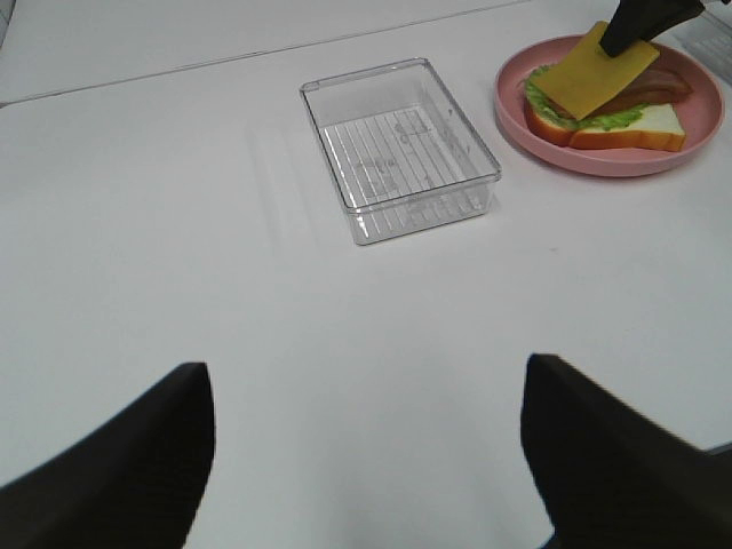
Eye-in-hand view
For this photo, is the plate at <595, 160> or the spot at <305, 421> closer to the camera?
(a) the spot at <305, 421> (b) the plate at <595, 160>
(a)
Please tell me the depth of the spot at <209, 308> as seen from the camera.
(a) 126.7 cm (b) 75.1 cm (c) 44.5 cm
(c)
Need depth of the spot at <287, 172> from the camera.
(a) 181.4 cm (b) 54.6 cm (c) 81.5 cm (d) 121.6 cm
(b)
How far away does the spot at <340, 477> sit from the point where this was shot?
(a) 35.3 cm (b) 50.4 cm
(a)
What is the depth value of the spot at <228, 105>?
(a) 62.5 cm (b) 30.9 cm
(a)
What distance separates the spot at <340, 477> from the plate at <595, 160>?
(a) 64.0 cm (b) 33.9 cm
(b)
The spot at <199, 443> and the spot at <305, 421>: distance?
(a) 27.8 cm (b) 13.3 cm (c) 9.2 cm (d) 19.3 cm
(a)
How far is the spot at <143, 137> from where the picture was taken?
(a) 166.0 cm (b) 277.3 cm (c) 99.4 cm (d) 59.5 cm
(d)
